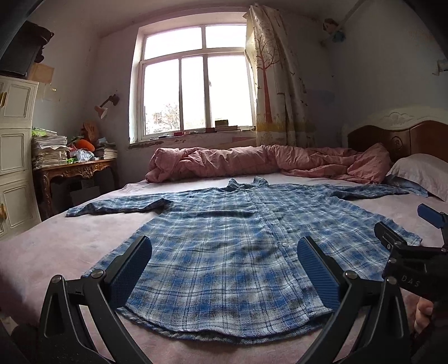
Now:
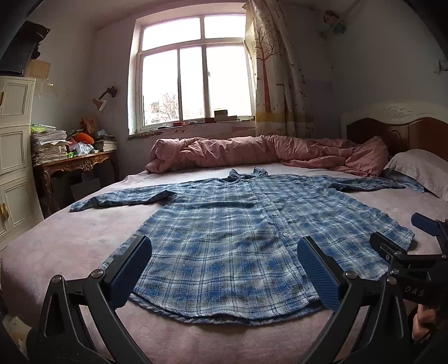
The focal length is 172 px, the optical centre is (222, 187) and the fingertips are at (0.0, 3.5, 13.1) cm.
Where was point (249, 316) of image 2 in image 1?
[241, 334]
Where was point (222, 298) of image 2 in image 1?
[210, 312]
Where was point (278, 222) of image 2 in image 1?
[277, 231]
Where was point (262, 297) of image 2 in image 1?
[256, 312]
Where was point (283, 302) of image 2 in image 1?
[280, 319]
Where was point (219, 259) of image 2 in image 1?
[212, 270]
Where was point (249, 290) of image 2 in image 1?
[241, 304]
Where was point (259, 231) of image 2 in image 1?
[256, 240]
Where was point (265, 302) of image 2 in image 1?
[259, 319]
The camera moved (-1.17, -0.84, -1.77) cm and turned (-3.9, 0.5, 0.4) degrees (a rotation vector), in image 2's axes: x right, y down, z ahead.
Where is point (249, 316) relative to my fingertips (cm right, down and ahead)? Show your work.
Same point in image 1: (241, 334)
Lens distortion: too large to triangulate
Estimated depth: about 14.0 cm
Right of the camera: about 2.9 cm
Down from the camera: about 13.5 cm
From the fingertips = (right, down, depth) - fingertips = (2.9, 13.5, 14.0) - (0.0, 3.5, 13.1) = (2.9, 10.0, 0.9) cm
Would closing now pinch that exact spot? no
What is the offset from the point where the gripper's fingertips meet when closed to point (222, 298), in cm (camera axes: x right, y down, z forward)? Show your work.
Same point in image 1: (210, 312)
Lens distortion: too large to triangulate
Estimated depth: about 16.8 cm
Right of the camera: about 0.0 cm
Down from the camera: about 12.7 cm
From the fingertips = (right, down, depth) - fingertips = (0.0, 12.7, 16.8) - (0.0, 3.5, 13.1) = (0.0, 9.2, 3.7) cm
Would closing now pinch that exact spot? no
